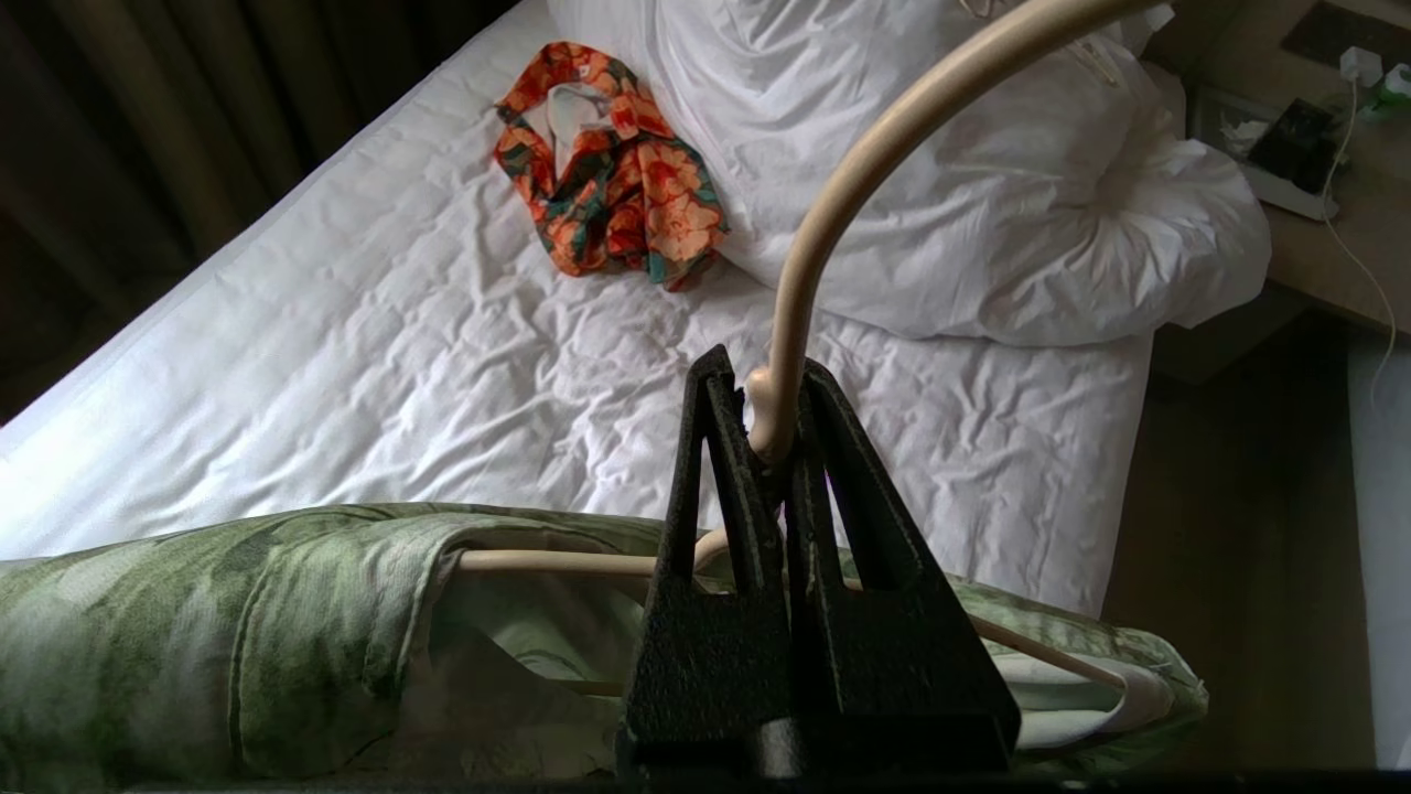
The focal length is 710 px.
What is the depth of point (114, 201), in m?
1.416
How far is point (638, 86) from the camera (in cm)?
99.1
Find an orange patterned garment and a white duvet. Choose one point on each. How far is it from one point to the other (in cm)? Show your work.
Orange patterned garment: pixel (620, 196), depth ≈ 90.6 cm
White duvet: pixel (379, 362), depth ≈ 85.1 cm
Offset across the image ≈ 35.5 cm
Depth offset = 90.6 − 85.1 = 5.5 cm
Straight-line distance = √(offset across the image² + depth offset²) = √(35.5² + 5.5²) = 35.9 cm
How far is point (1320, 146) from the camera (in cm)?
135.6
